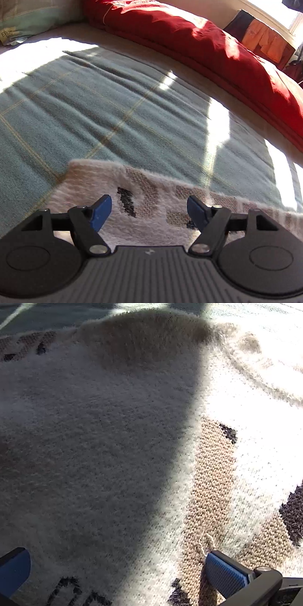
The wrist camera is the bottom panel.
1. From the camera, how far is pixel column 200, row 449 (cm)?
18.0 cm, roughly.
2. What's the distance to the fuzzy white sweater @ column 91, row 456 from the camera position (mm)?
Looks like 186 mm.
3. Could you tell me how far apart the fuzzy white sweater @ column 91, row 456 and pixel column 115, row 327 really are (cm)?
Roughly 15.1 cm in a straight line.
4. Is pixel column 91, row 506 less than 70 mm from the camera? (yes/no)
No.
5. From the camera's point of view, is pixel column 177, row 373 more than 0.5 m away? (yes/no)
No.
